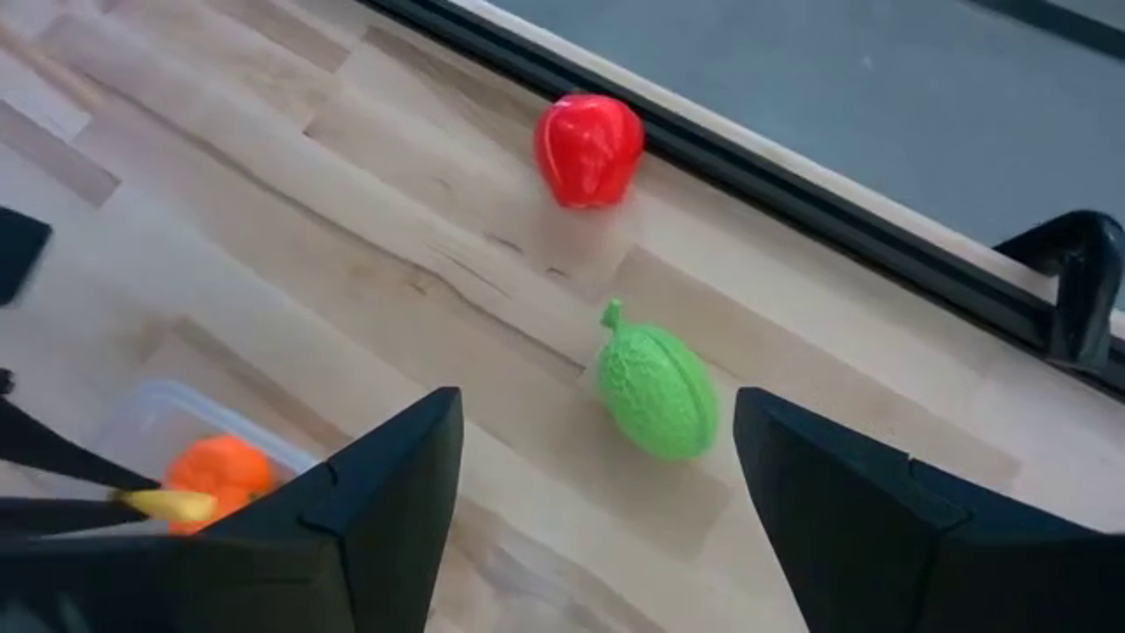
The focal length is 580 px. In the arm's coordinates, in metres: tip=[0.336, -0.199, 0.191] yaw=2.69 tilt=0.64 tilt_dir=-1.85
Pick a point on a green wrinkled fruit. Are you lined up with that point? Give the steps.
Green wrinkled fruit: pixel (654, 380)
Going straight down, the gripper lands at: (629, 450)
Gap right in the image ≈ 0.013 m
Gap up in the image ≈ 0.030 m
Image right, in the arm's axes = (cos(yaw), sin(yaw)) = (cos(2.69), sin(2.69)) = (-0.900, 0.436)
Image up, in the arm's axes = (-sin(yaw), cos(yaw)) = (-0.436, -0.900)
Move = gap right × image right + gap up × image up = 0.013 × (-0.900, 0.436) + 0.030 × (-0.436, -0.900) = (-0.025, -0.021) m
Goal = tip + move = (0.336, -0.199) + (-0.025, -0.021) = (0.311, -0.220) m
Distance to move = √((-0.025)² + (-0.021)²) = 0.033 m
Lined up (within 0.02 m)? 0.033 ≥ 0.02, so no
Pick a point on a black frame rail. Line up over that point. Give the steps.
Black frame rail: pixel (990, 301)
Going straight down, the gripper lands at: (629, 450)
Gap right in the image ≈ 0.183 m
Gap up in the image ≈ 0.072 m
Image right, in the arm's axes = (cos(yaw), sin(yaw)) = (cos(2.69), sin(2.69)) = (-0.900, 0.436)
Image up, in the arm's axes = (-sin(yaw), cos(yaw)) = (-0.436, -0.900)
Move = gap right × image right + gap up × image up = 0.183 × (-0.900, 0.436) + 0.072 × (-0.436, -0.900) = (-0.196, 0.015) m
Goal = tip + move = (0.336, -0.199) + (-0.196, 0.015) = (0.140, -0.184) m
Distance to move = √((-0.196)² + 0.015²) = 0.197 m
Lined up to begin with (within 0.02 m)? 0.197 ≥ 0.02, so no
